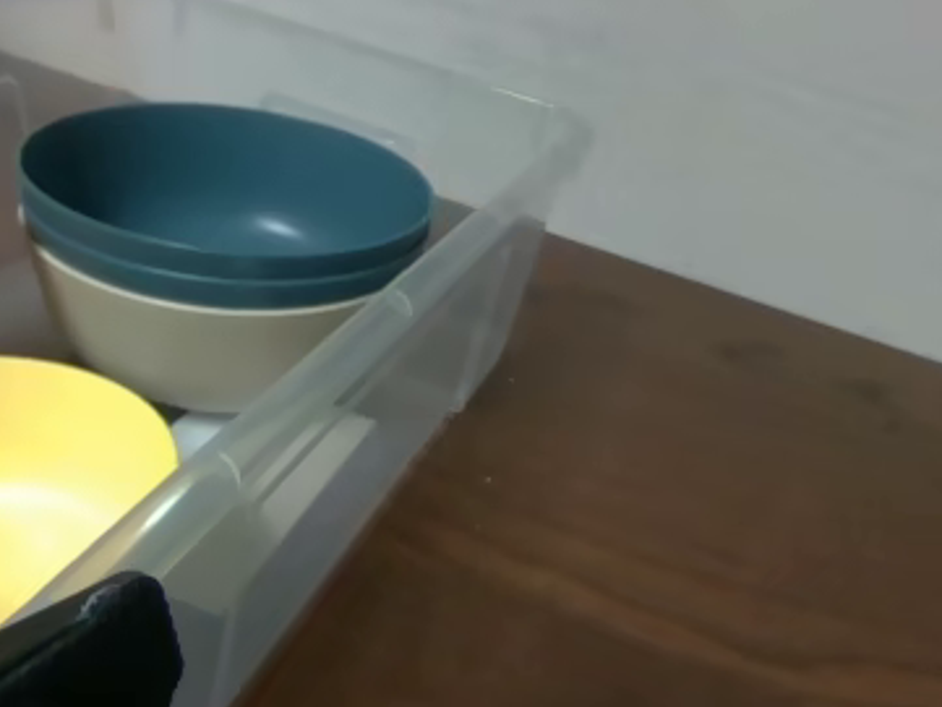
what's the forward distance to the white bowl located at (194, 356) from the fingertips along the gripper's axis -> Looks like 8.5 inches.
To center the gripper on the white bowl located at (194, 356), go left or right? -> Should be left.
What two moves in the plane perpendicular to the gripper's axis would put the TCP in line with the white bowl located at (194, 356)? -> Go 5.6 inches left and 2.6 inches down.
